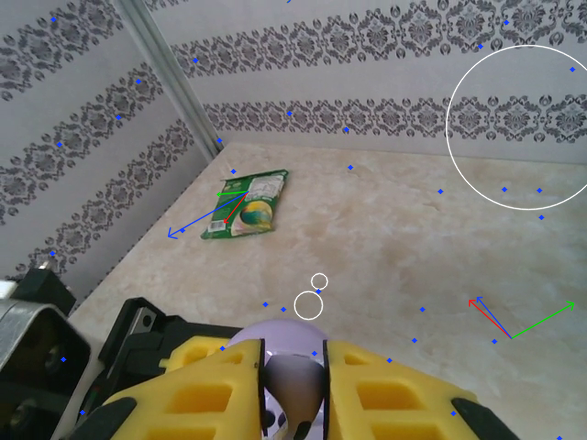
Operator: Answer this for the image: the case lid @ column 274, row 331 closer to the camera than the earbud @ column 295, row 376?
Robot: no
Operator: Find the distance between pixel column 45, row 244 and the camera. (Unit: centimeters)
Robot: approx. 62.8 centimetres
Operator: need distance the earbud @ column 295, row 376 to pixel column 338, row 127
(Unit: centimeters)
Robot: approx. 61.7 centimetres
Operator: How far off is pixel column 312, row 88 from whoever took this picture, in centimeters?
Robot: approx. 62.5 centimetres
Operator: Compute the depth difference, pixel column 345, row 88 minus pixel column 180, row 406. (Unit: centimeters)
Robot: approx. 52.3 centimetres
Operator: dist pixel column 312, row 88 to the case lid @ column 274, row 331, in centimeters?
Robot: approx. 56.7 centimetres
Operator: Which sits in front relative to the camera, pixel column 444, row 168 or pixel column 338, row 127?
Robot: pixel column 444, row 168
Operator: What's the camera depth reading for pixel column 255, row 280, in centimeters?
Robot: approx. 54.4 centimetres
